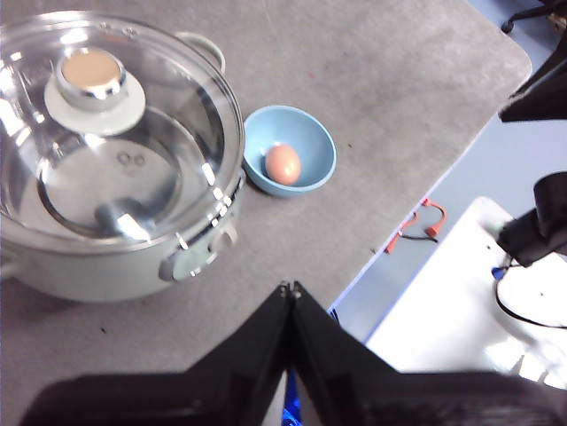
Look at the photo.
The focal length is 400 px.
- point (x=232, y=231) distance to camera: 37 cm
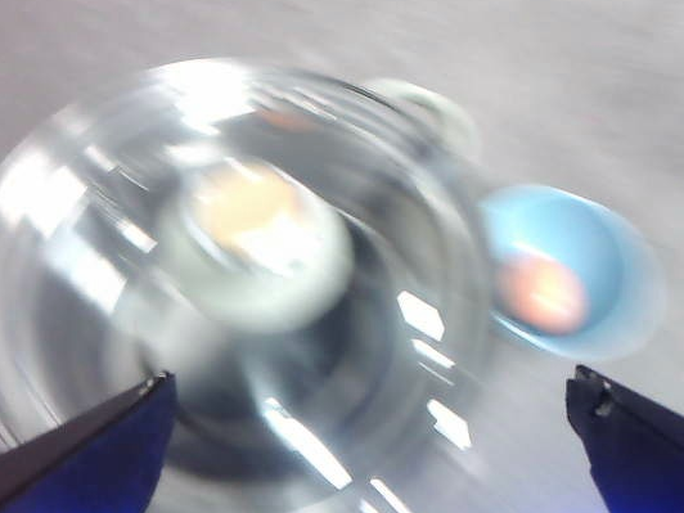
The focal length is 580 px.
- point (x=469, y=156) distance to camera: 48 cm
